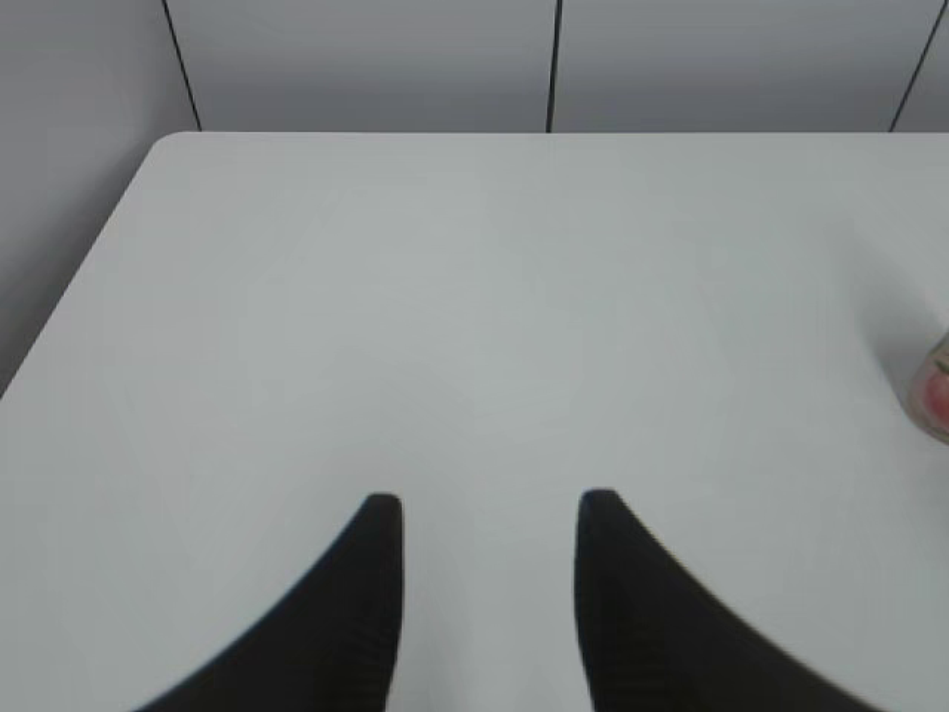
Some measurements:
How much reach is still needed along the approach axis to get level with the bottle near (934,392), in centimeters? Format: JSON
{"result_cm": 29.7}
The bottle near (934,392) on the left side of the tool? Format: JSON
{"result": false}
